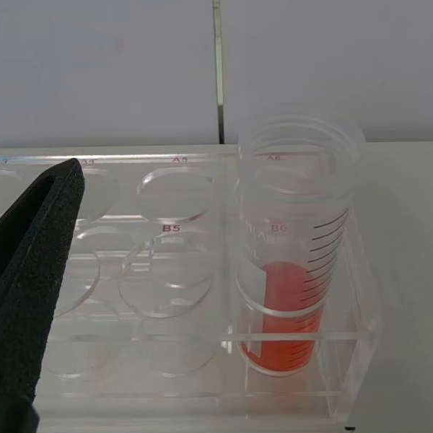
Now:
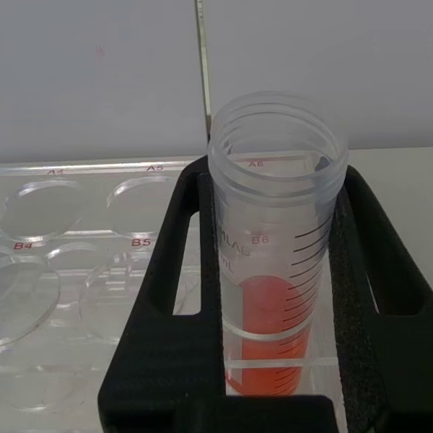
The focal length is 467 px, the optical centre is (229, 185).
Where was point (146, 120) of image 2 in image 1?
[173, 114]
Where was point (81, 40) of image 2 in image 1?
[115, 38]
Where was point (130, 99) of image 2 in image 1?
[159, 94]
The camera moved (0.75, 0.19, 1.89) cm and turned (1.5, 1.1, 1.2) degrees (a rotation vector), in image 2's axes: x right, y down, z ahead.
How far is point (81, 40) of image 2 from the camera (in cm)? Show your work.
In image 1: (115, 38)
Lens distortion: small
With the camera's turn undone = (115, 38) rotated by (-1.5, -1.1, -1.2) degrees = (103, 53)
Parallax in x = 103 - 81 = 22 px
Pixels from centre = 103 - 229 = -126 px
Depth = (focal length * move right - pixels from centre * move ahead) / parallax = (467 * 0.75 - (-126) * 1.89) / 22 = (350.25 - (-238.14)) / 22 = 588.39 / 22 = 26.7 cm
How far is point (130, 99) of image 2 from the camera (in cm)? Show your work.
In image 1: (159, 94)
Lens distortion: small
With the camera's turn undone = (159, 94) rotated by (-1.5, -1.1, -1.2) degrees = (148, 108)
Parallax in x = 148 - 130 = 18 px
Pixels from centre = 148 - 229 = -81 px
Depth = (focal length * move right - pixels from centre * move ahead) / parallax = (467 * 0.75 - (-81) * 1.89) / 18 = (350.25 - (-153.09)) / 18 = 503.34 / 18 = 28.0 cm
